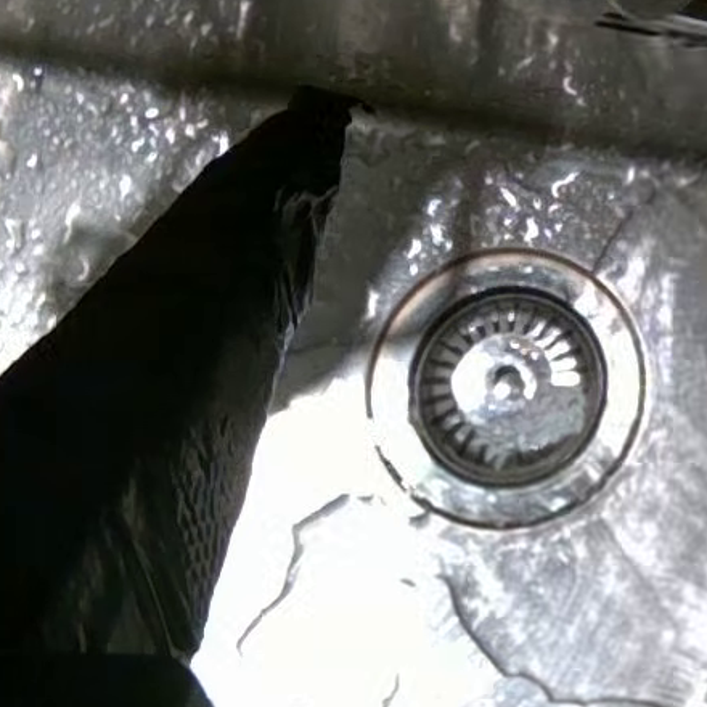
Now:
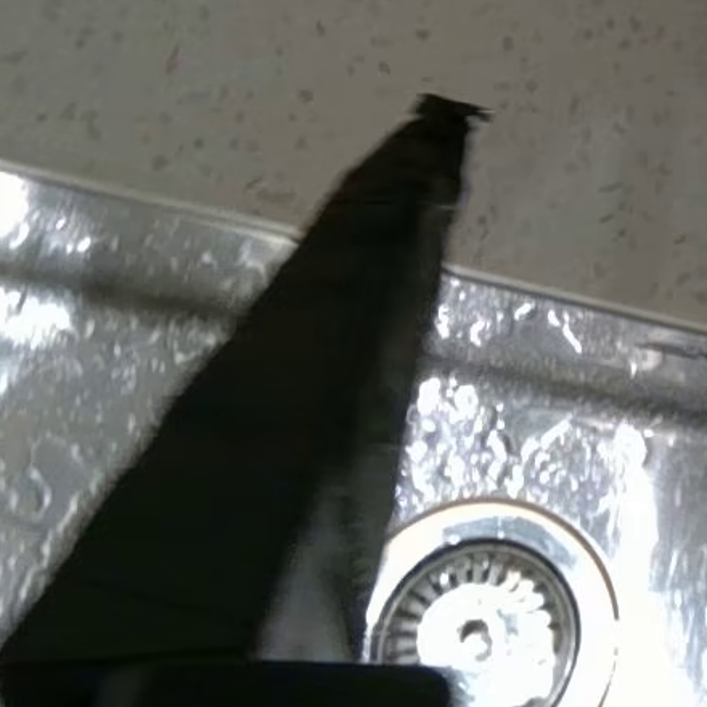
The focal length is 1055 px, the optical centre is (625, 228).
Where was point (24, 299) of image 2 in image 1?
[41, 79]
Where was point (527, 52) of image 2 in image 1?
out of view
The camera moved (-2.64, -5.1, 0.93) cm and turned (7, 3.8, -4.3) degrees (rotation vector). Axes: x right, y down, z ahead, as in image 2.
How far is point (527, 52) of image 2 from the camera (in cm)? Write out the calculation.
In image 1: out of view, so can't triangulate
Depth ~ 22.0 cm
